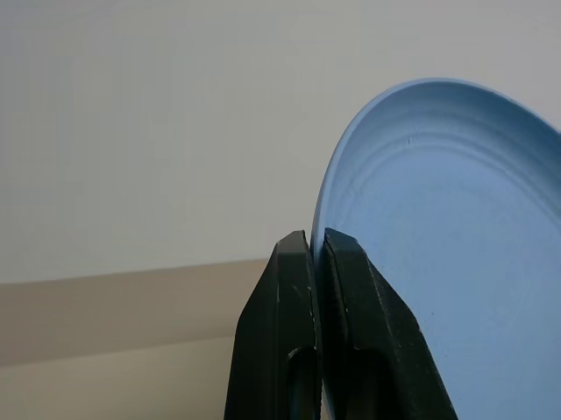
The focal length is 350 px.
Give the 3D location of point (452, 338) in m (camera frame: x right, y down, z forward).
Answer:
(0.062, 0.046, 0.125)

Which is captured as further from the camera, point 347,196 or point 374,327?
point 347,196

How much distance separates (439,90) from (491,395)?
12.3 centimetres

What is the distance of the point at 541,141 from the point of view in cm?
17.2

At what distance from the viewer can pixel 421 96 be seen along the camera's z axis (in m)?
0.15

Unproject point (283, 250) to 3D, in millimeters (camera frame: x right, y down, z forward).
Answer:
(1, 9, 80)

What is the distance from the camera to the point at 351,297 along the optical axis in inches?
2.67

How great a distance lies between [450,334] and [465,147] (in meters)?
0.09

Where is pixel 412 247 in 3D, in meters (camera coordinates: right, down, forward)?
(0.051, 0.014, 0.133)

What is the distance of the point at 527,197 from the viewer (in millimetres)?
173

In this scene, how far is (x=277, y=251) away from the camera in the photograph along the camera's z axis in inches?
3.13

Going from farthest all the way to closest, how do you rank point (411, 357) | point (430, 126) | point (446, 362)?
point (430, 126)
point (446, 362)
point (411, 357)

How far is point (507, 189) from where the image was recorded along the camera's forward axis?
0.557 feet

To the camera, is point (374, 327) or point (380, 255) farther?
point (380, 255)

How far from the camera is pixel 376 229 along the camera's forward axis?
5.05 inches

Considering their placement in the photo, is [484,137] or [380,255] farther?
[484,137]

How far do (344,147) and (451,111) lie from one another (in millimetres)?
73

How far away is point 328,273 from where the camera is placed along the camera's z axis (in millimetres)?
77

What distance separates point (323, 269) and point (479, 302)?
0.09 m

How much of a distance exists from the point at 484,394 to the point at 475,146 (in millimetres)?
110

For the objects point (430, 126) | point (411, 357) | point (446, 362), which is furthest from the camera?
point (430, 126)

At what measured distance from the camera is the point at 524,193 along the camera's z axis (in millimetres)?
173

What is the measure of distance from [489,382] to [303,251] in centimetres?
10.0
